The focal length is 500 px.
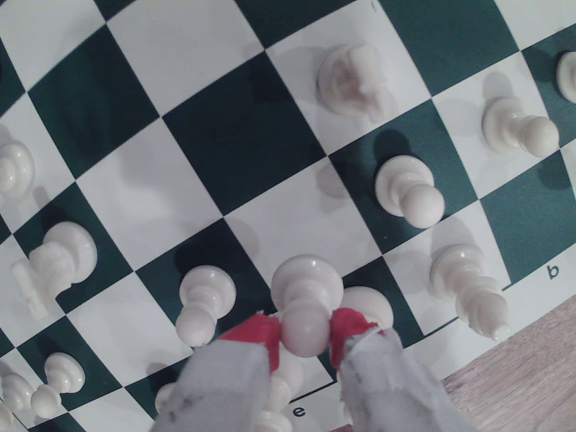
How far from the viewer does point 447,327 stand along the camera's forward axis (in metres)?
0.164

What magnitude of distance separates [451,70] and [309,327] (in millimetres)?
89

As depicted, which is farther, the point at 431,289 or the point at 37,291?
the point at 431,289

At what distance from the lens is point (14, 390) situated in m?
0.168

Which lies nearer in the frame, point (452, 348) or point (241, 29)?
point (241, 29)

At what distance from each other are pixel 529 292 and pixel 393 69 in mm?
95

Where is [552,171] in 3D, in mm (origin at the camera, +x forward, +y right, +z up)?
(147, 91, 16)

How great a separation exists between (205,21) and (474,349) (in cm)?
14.6

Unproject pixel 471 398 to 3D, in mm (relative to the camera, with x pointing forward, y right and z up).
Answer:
(177, 75, -75)

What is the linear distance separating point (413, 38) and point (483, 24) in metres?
0.025

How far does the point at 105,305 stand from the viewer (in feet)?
0.535

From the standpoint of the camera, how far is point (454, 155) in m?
0.146

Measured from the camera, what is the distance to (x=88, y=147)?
0.146 m

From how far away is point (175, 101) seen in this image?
14.2 centimetres

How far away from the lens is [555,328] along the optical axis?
0.167 m

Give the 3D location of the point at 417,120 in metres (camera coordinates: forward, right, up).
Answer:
(0.143, 0.039, 0.029)

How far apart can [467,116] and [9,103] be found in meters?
0.152

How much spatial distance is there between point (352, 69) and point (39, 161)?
0.352 ft

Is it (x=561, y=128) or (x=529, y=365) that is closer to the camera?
(x=561, y=128)

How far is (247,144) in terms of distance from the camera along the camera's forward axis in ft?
0.478

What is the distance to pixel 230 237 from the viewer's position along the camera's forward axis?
0.155 meters
